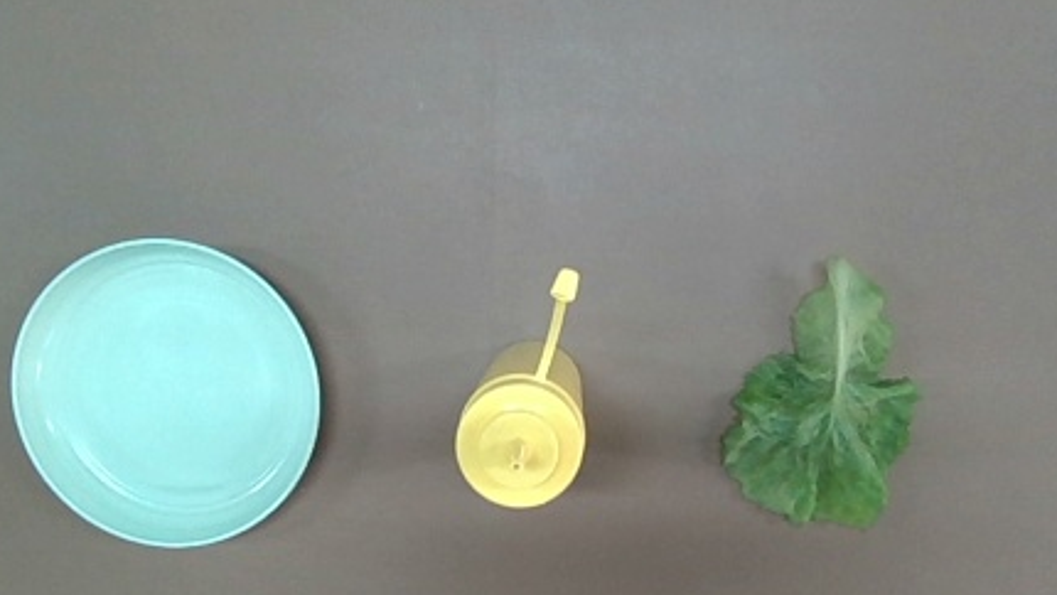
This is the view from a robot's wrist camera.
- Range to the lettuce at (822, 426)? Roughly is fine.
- ~60 centimetres
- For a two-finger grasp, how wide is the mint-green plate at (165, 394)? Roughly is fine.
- ~20 centimetres
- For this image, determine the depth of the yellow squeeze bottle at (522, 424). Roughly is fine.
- ~45 centimetres
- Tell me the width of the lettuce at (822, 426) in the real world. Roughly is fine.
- ~10 centimetres
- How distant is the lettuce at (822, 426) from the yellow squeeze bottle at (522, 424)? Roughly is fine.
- ~24 centimetres
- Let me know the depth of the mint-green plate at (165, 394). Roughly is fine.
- ~62 centimetres
